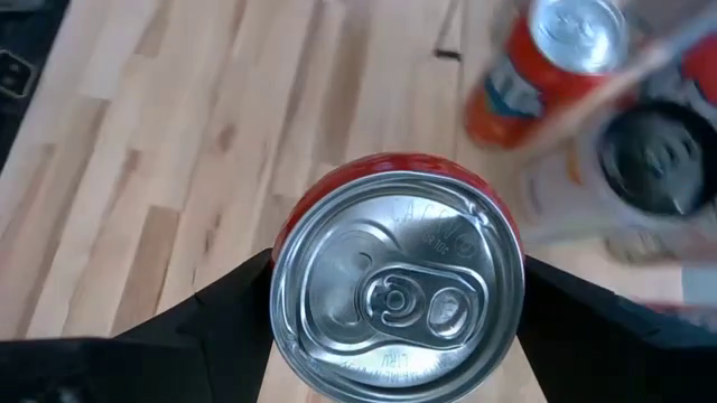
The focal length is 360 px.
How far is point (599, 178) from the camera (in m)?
0.15
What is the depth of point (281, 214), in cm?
44.3
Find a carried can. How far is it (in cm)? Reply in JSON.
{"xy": [399, 283], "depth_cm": 8.4}
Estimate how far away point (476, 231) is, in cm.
8.4
